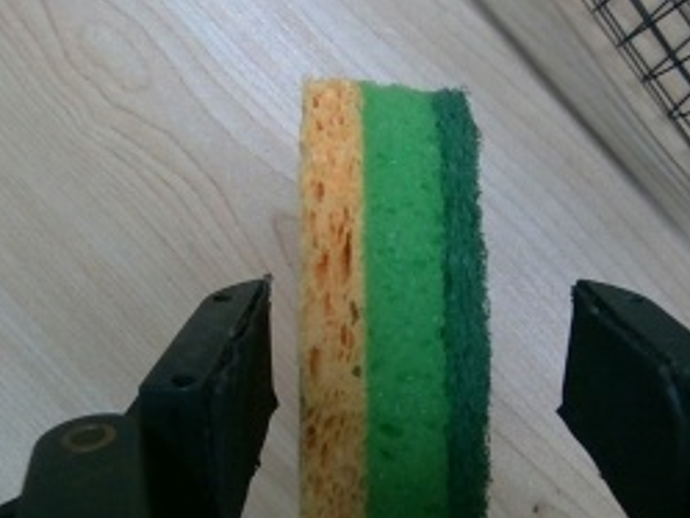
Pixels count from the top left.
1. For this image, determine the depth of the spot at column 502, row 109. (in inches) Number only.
7.1
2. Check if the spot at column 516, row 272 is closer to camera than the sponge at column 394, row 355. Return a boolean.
false
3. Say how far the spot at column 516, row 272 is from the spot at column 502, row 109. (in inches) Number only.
1.9
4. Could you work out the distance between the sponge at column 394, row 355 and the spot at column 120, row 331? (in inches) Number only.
4.9
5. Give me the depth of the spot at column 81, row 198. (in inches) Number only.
7.1
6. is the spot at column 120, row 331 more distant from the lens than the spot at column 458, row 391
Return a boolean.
true
